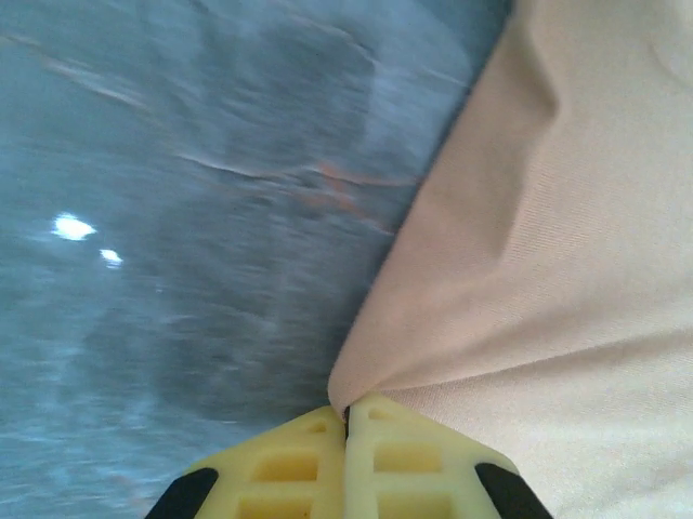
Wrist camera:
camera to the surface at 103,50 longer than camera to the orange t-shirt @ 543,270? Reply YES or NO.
NO.

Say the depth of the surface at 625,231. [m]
Estimated at 0.091 meters.

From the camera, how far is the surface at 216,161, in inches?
It's roughly 3.0 inches from the lens.

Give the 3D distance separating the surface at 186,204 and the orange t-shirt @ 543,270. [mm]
It's about 73 millimeters.

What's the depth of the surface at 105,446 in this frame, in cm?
Roughly 9.4 centimeters.

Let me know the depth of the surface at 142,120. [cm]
Approximately 7.2 centimeters.

